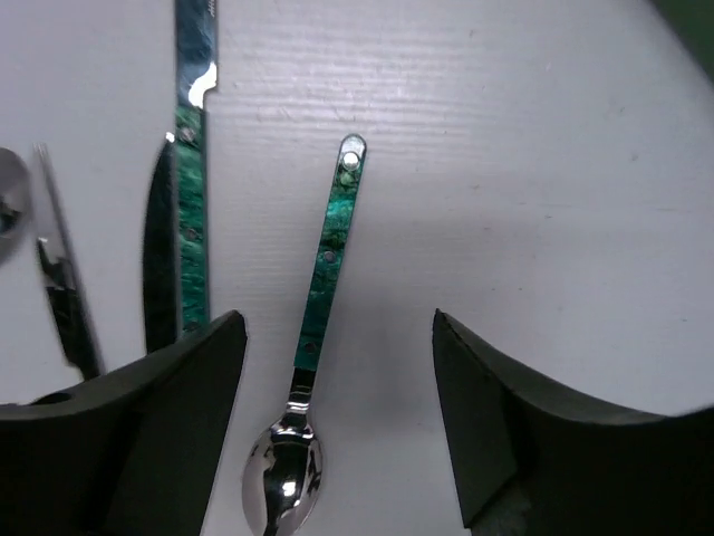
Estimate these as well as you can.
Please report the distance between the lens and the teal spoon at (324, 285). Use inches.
8.3

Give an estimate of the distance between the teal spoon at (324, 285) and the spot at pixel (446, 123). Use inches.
3.7

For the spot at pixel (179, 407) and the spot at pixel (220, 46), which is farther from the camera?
spot at pixel (220, 46)

